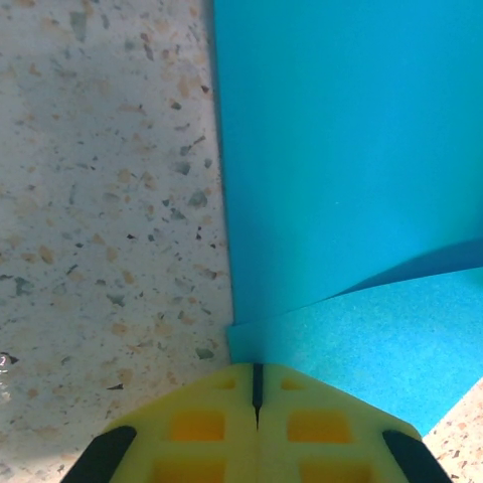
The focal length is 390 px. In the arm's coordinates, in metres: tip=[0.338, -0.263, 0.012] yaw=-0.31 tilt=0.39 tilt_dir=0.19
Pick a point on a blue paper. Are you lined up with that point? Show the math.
Blue paper: pixel (407, 346)
Going straight down, the gripper lands at: (256, 380)
Gap right in the picture ≈ 0.041 m
Gap up in the picture ≈ 0.002 m
Picture right, in the arm's axes = (cos(yaw), sin(yaw)) = (cos(-0.31), sin(-0.31)) = (0.952, -0.305)
Picture up, in the arm's axes = (-sin(yaw), cos(yaw)) = (0.305, 0.952)
Move = gap right × picture right + gap up × picture up = 0.041 × (0.952, -0.305) + 0.002 × (0.305, 0.952) = (0.040, -0.011) m
Target = tip + move = (0.338, -0.263) + (0.040, -0.011) = (0.378, -0.274) m
Distance to move = √(0.040² + (-0.011)²) = 0.041 m
Lined up (within 0.02 m)? 0.041 ≥ 0.02, so no
